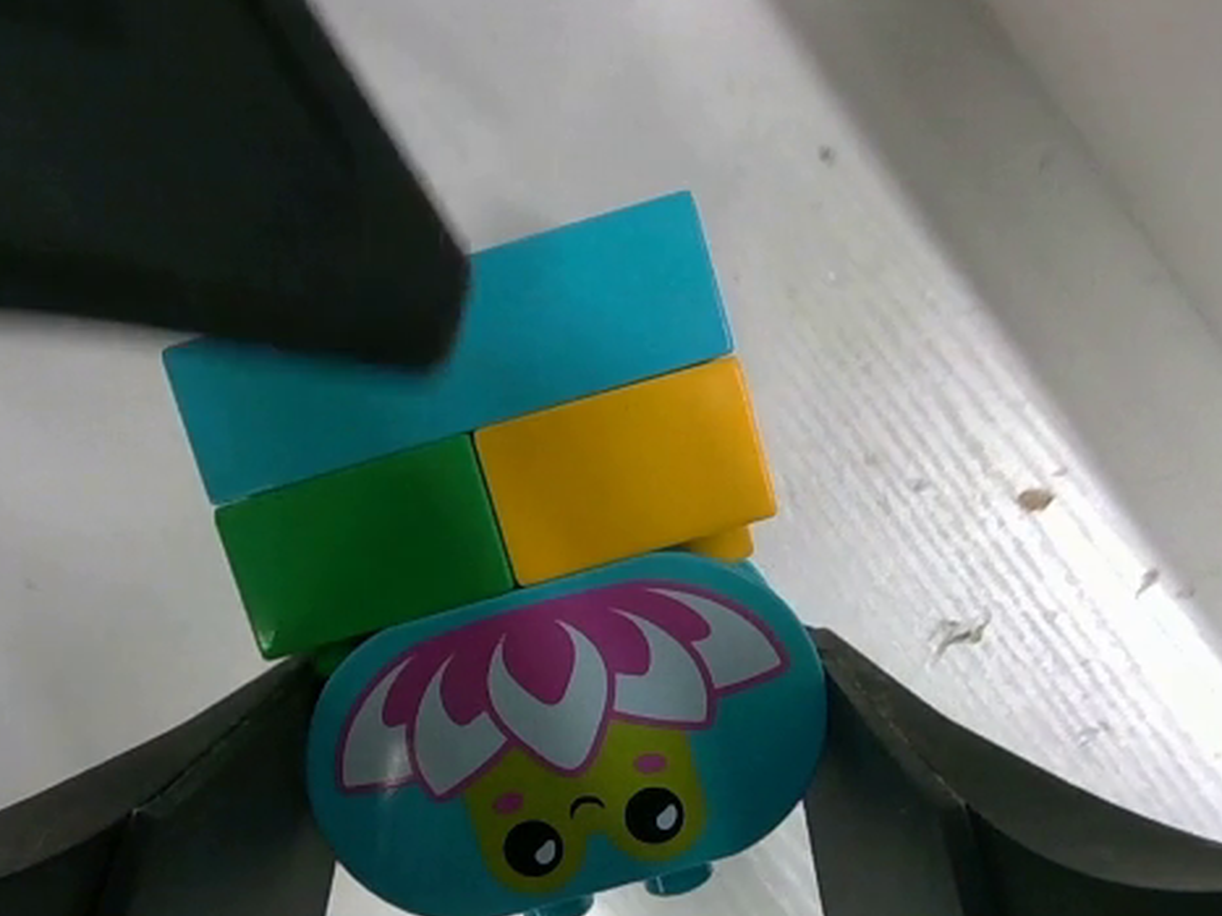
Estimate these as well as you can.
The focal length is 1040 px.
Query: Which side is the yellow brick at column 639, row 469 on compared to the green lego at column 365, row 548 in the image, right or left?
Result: right
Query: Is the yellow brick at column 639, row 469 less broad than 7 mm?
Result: no
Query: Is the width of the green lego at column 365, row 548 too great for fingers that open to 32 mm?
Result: no
